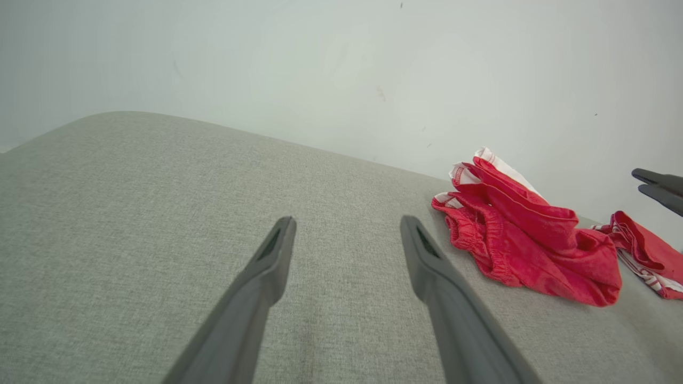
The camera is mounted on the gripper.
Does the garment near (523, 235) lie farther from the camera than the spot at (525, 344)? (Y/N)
Y

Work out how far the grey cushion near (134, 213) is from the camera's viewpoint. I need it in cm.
About 21 centimetres from the camera.

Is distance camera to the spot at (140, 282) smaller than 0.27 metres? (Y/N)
Y

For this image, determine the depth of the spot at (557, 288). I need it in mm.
Its depth is about 244 millimetres.

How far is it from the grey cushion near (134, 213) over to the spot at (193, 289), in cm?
They're about 9 centimetres apart.

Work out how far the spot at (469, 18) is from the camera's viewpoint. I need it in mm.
Roughly 508 millimetres.

